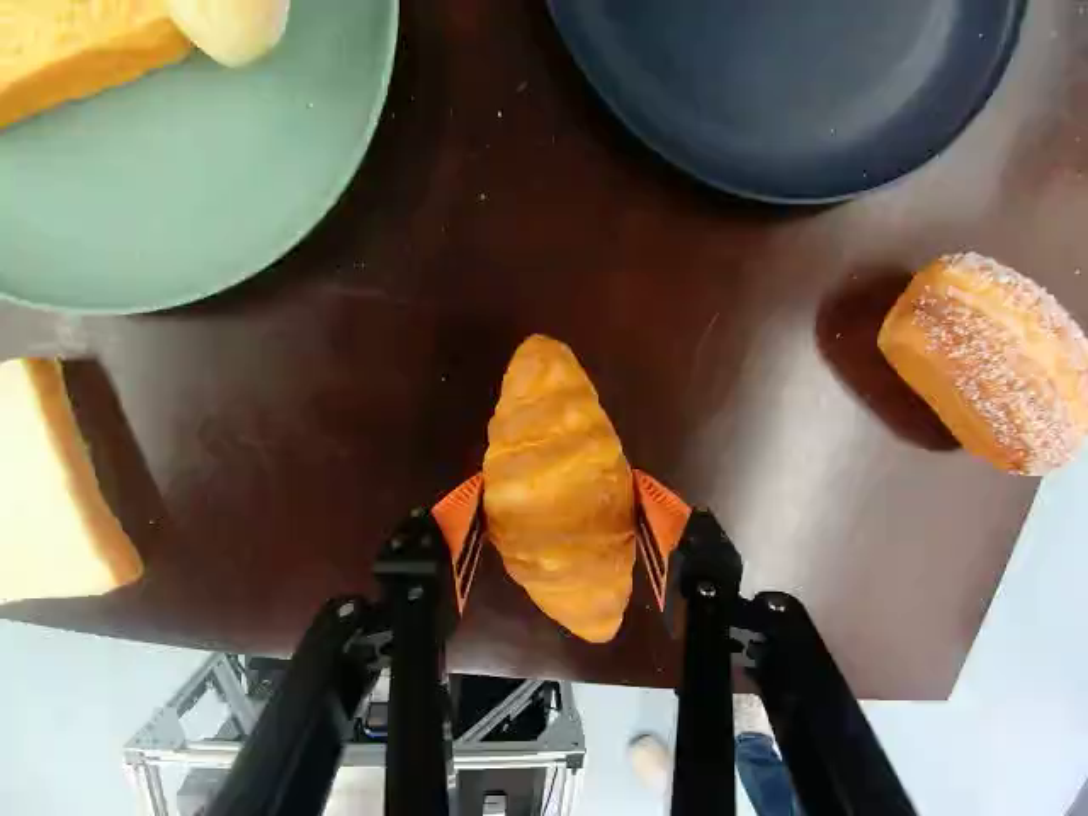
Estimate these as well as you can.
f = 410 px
How wide is the croissant, for grasping purposes? Answer in millimeters. Answer: Around 61 millimetres.
how long is the croissant
Answer in millimeters. Answer: Around 127 millimetres.
Depth of the croissant from the viewer? Answer in millimeters. Answer: Around 158 millimetres.
Estimate how far from the lens the bare dark-blue plate is. Answer in millimeters. Answer: Around 197 millimetres.
